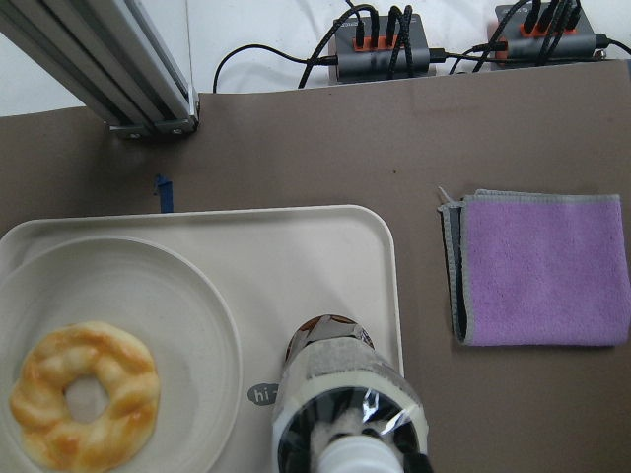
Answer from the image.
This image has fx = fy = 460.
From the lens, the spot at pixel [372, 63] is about 45.9 cm away.
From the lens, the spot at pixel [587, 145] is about 37.8 cm away.
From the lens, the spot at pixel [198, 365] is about 34.1 cm away.
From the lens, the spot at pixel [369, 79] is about 46.5 cm away.
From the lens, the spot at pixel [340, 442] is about 14.4 cm away.
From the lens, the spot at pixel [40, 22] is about 21.8 cm away.
